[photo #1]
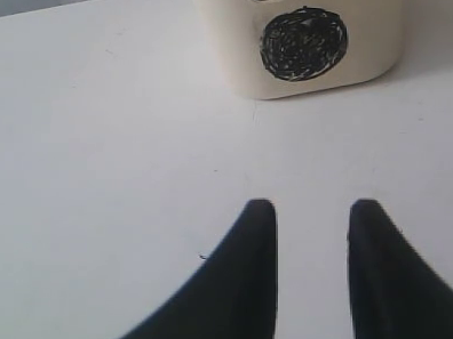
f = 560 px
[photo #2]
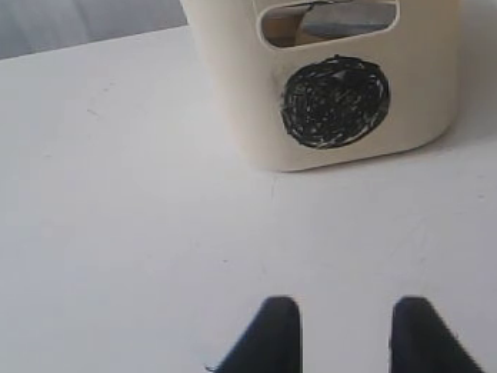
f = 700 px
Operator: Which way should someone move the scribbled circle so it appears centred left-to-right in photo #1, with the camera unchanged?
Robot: left
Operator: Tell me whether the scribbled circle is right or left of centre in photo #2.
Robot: right
